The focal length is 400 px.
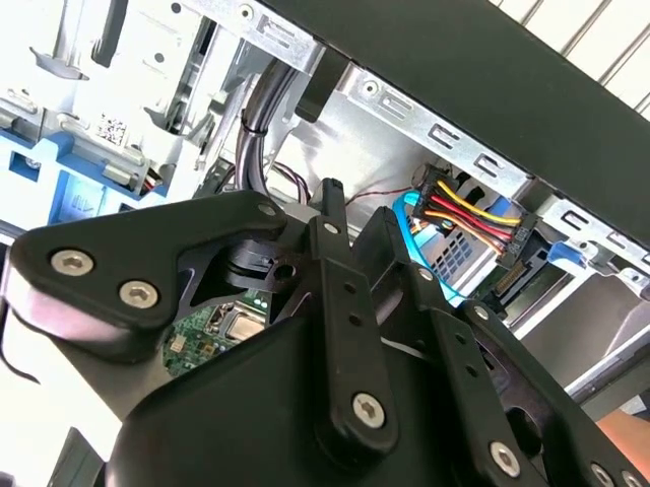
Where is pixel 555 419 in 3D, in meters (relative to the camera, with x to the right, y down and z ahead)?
(0.052, 0.040, 0.090)

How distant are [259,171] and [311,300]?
0.412ft

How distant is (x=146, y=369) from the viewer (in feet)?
0.224

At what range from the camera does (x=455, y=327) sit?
0.322 ft

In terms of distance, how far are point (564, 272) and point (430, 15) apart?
140mm

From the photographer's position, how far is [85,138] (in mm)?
158

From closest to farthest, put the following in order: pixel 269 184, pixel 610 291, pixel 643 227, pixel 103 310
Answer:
pixel 103 310 < pixel 643 227 < pixel 610 291 < pixel 269 184

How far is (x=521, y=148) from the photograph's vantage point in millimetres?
145

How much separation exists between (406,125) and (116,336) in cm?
11.9

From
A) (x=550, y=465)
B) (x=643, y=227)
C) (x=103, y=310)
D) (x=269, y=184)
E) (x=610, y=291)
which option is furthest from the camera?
(x=269, y=184)

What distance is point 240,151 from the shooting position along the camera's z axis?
0.189m

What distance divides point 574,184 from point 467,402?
11.5cm

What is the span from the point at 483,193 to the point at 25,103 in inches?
9.03

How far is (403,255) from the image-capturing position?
0.447ft

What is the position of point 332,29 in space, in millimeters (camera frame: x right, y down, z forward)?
(3, -68, 128)

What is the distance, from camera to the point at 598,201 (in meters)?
0.155

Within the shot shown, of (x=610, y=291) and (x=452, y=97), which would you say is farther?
(x=610, y=291)

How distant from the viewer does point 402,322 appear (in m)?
0.112

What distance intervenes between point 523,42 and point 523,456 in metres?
0.120

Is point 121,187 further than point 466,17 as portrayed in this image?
Yes

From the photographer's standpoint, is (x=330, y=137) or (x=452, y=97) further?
(x=330, y=137)

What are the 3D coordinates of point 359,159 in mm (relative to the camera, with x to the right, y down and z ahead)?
(28, -66, 327)

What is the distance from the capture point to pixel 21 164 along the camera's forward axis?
0.519ft
